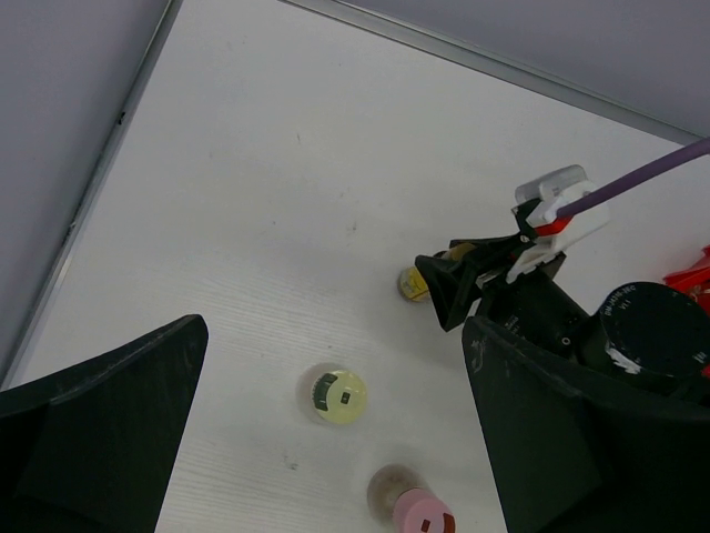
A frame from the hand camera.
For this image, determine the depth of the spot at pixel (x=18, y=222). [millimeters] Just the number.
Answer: 426
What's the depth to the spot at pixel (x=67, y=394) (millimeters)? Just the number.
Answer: 80
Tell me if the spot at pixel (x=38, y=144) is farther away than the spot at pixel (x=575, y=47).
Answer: nope
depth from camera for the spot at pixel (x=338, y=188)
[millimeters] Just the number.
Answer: 534
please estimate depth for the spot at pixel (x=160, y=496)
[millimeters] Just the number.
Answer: 115
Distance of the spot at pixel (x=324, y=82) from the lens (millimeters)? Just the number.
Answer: 563
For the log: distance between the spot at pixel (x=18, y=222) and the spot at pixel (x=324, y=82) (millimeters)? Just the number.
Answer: 382
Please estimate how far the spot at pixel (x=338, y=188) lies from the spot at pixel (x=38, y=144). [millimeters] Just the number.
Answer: 317
